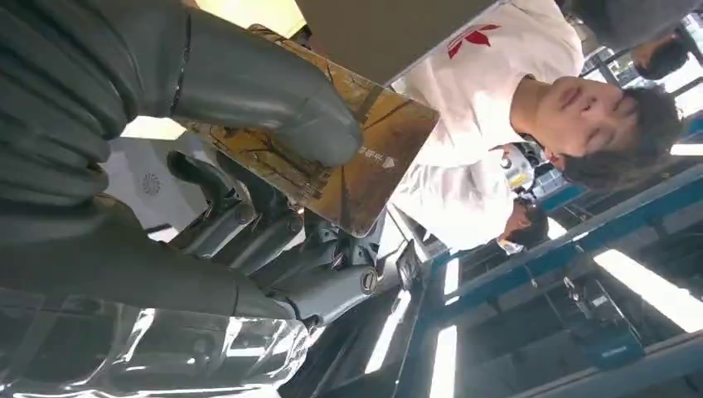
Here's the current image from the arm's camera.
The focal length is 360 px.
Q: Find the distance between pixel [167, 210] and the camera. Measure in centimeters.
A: 122.6 centimeters
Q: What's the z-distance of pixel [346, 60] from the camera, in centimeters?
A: 29.6 centimeters
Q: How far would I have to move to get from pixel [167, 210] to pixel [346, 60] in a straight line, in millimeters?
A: 1133 millimeters
